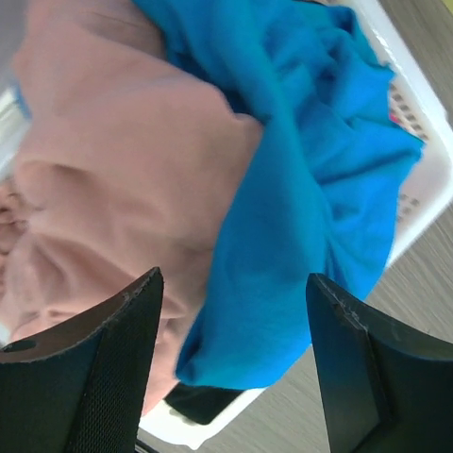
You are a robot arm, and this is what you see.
> Camera stays still; the cloth at (135, 153) moves. Right or left to be horizontally centred?
right
> Can you tell me if the cloth at (135, 153) is right or left of the white basket at (430, 188) in this shot?
left
> If the cloth at (135, 153) were pushed to the white basket at (430, 188), would it move closer to the viewer or farther from the viewer?
farther
